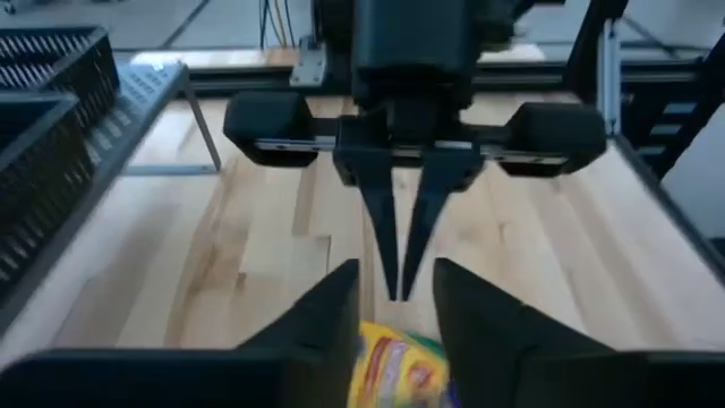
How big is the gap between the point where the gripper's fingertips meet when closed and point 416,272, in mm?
73

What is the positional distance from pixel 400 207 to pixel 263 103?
0.811ft

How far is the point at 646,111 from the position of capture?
0.582 meters

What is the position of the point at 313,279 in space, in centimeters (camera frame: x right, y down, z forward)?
(-4.9, 6.7, 34.5)

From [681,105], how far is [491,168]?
0.383 metres

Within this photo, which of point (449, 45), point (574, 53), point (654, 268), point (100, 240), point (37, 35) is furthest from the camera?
point (574, 53)

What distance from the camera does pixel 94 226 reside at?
398 mm

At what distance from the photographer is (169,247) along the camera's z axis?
375 millimetres

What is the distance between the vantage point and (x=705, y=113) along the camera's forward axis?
1.903ft

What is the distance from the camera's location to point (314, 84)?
1.845ft

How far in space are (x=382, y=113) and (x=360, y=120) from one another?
0.011 metres

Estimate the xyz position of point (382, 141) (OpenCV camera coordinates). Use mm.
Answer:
(8, -34, 185)

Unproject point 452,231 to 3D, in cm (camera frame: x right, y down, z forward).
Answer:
(9.0, 2.5, 38.0)

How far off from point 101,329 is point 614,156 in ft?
1.924

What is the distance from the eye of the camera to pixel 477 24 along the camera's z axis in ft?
0.460

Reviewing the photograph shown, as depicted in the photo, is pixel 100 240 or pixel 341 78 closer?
pixel 100 240

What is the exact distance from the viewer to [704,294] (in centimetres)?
32.4

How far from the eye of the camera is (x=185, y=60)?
2.134 ft

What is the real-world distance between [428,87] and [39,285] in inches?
9.14

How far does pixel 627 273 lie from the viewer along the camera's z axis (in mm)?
341

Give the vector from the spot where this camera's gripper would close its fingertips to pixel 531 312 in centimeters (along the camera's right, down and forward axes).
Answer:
(2.3, 0.2, -3.7)

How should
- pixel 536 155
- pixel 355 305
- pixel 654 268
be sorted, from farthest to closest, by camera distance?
pixel 654 268 → pixel 536 155 → pixel 355 305

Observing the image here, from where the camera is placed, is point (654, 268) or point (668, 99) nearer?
point (654, 268)

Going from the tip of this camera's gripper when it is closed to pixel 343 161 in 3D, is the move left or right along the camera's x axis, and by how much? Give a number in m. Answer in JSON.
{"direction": "left", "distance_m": 0.021}

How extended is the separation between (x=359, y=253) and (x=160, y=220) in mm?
226

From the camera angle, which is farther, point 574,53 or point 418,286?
point 574,53

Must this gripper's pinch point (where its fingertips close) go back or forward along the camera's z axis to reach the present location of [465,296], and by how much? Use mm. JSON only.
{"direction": "back", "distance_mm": 28}
